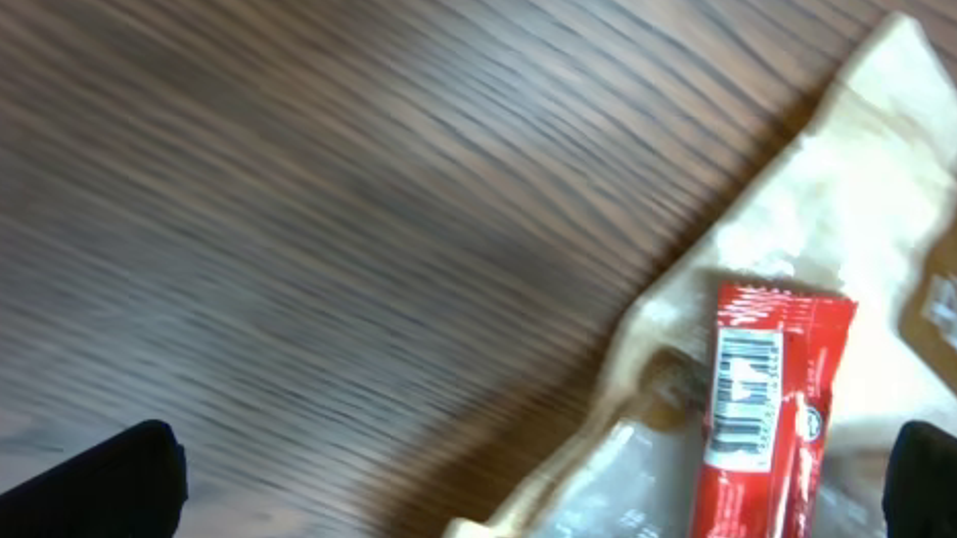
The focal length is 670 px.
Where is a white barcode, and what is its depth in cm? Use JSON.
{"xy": [747, 377], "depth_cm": 15.0}
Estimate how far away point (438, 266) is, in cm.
15.9
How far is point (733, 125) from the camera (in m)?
0.165
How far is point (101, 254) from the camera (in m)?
0.144
